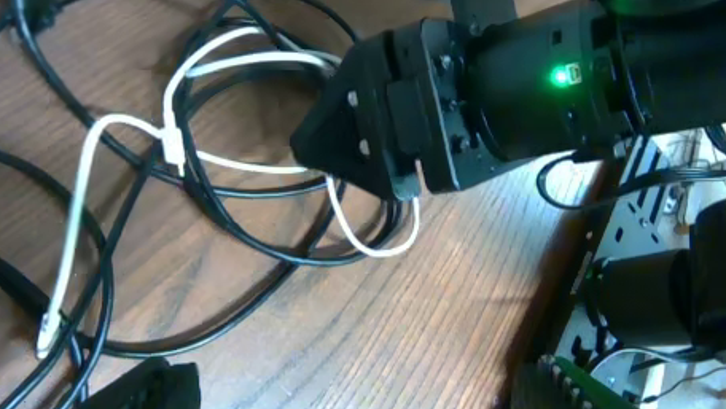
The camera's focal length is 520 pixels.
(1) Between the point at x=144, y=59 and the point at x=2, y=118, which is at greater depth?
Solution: the point at x=144, y=59
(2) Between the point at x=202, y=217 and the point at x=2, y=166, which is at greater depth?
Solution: the point at x=202, y=217
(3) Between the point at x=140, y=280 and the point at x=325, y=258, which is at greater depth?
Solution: the point at x=325, y=258
